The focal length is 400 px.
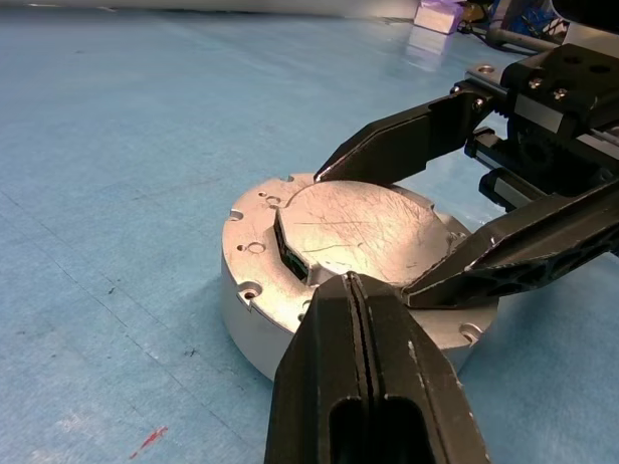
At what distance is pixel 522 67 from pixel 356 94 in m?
0.273

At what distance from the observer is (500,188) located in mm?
156

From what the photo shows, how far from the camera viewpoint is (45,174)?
0.630 feet

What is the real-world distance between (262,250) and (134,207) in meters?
0.096

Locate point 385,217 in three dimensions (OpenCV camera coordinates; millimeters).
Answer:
(25, -5, 130)

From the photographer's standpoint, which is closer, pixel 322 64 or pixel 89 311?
pixel 89 311

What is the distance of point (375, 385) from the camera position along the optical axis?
0.063m

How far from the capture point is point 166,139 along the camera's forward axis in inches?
9.62

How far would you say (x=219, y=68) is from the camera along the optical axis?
376mm

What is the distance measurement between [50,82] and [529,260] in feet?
1.054

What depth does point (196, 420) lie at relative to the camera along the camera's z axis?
0.362 ft

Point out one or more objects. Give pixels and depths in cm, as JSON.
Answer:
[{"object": "motor housing", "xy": [242, 313], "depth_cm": 10.7}]

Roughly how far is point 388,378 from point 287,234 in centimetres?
5.9

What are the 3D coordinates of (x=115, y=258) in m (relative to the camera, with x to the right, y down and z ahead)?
(-0.076, 0.011, 0.155)

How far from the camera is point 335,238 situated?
0.391ft

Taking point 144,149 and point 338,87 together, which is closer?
point 144,149

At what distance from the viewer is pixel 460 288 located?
105 millimetres
